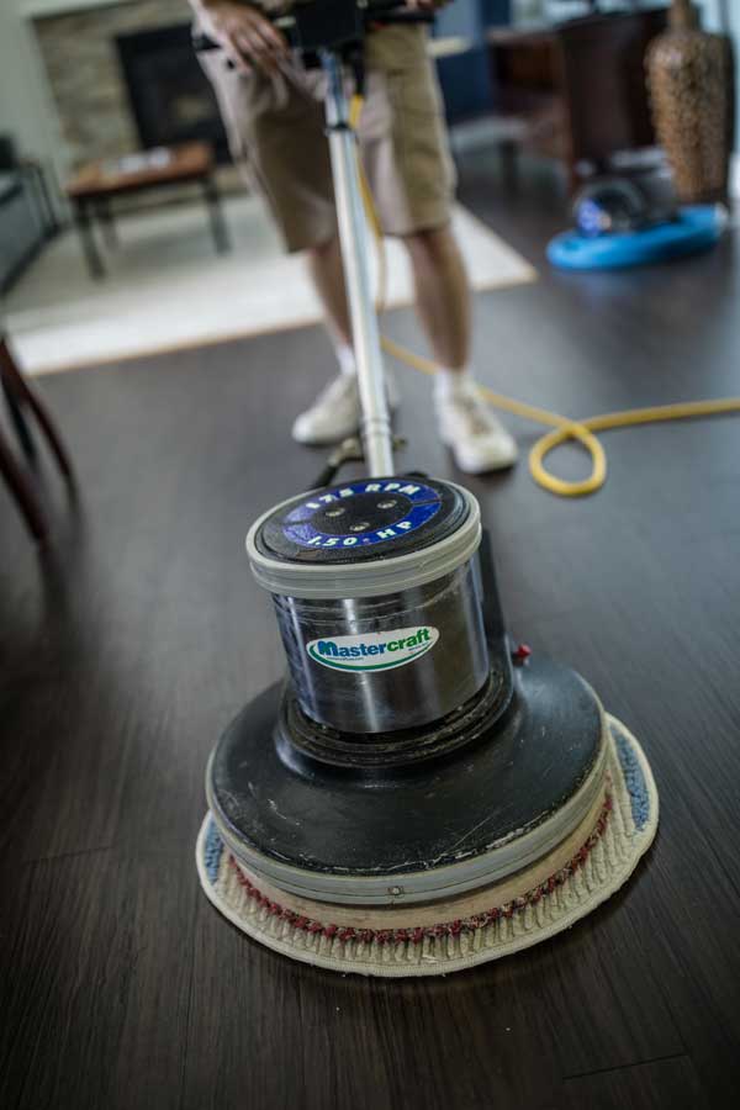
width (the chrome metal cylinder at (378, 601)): 23cm
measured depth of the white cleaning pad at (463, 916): 181cm
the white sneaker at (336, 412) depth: 313cm
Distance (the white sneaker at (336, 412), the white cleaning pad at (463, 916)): 150cm
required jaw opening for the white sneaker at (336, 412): 10cm
